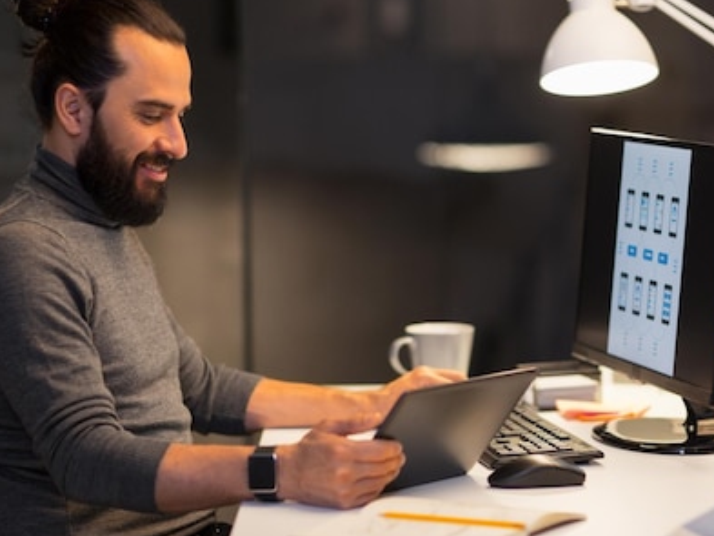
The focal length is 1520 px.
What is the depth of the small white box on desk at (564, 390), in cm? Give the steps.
Edges: (529, 393), (599, 389)
True span ≈ 11.1 cm
Apparent span = √((599 - 529)² + (393 - 389)²) = 70 px
Depth = focal length · true span / apparent span = 1520 · 11.1 / 70 = 241.0 cm
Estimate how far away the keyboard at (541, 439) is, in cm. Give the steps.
Edges: (482, 454), (603, 454)
True span ≈ 16.3 cm
Apparent span = 603 - 482 = 121 px
Depth = focal length · true span / apparent span = 1520 · 16.3 / 121 = 204.8 cm
